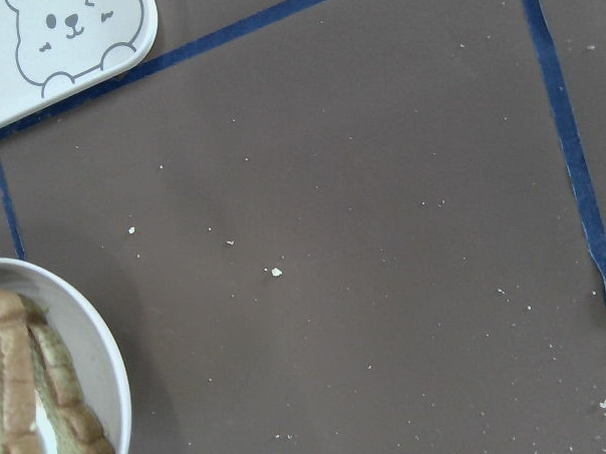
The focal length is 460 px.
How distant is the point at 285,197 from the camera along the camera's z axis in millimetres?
305

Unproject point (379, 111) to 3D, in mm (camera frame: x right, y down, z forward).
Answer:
(47, -70, 282)

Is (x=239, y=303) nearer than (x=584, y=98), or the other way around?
(x=584, y=98)

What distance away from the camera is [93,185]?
0.35m

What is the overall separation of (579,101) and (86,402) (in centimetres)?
37.1

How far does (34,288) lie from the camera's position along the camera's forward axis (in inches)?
13.00

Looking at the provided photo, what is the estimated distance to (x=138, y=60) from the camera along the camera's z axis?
12.71 inches

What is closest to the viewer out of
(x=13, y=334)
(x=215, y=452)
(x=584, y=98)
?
(x=584, y=98)

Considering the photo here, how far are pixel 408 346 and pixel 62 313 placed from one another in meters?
0.24

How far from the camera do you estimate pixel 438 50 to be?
0.27 metres

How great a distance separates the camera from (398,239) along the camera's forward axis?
0.28 m

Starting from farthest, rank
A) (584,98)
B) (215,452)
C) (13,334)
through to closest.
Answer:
(215,452)
(13,334)
(584,98)

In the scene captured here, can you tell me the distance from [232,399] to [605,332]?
0.24 meters

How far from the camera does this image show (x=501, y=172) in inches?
10.43

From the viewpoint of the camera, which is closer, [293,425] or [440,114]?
[440,114]

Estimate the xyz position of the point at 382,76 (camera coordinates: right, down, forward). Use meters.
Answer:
(0.048, -0.091, 0.280)

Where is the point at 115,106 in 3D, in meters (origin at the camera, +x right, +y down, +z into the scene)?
(-0.135, -0.087, 0.336)

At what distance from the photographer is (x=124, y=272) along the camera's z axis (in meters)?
0.35

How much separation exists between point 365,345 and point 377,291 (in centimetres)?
3.7

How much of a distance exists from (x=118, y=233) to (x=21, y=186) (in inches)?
3.78

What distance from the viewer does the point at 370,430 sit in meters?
0.30

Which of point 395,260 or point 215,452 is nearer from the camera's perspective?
point 395,260

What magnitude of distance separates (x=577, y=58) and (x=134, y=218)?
0.30 meters
